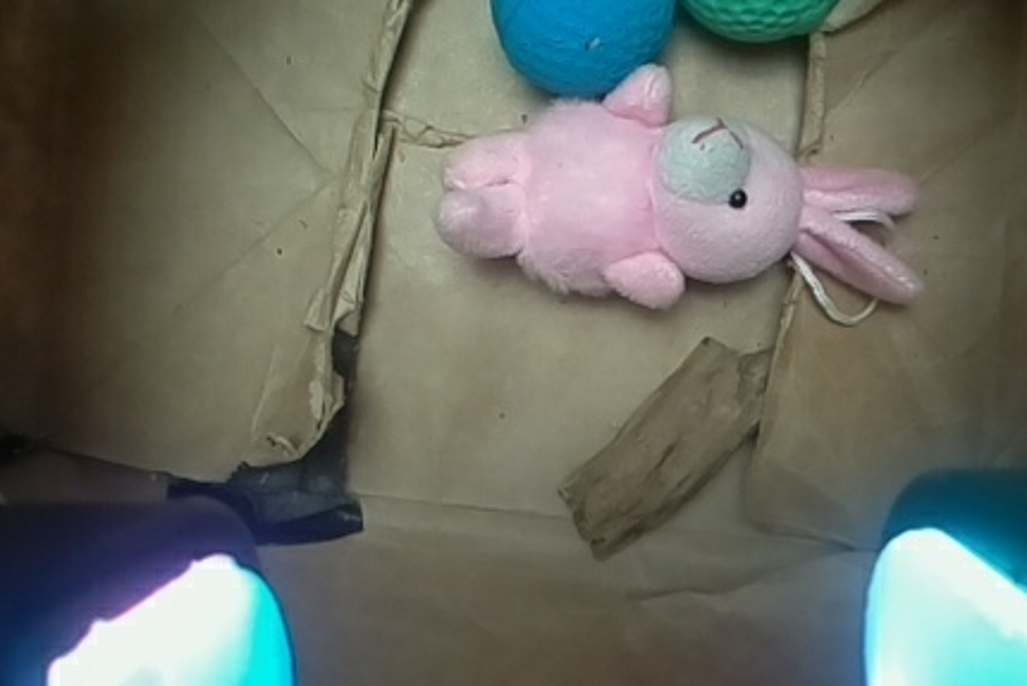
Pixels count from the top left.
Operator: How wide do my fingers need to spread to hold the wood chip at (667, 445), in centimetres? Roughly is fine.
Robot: I'd say 2 centimetres.
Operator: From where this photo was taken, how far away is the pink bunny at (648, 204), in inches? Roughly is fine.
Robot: Close to 6 inches.
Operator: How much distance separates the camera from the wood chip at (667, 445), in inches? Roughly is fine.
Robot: Around 7 inches.
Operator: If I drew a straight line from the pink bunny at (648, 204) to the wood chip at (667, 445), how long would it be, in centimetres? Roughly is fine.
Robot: Roughly 6 centimetres.
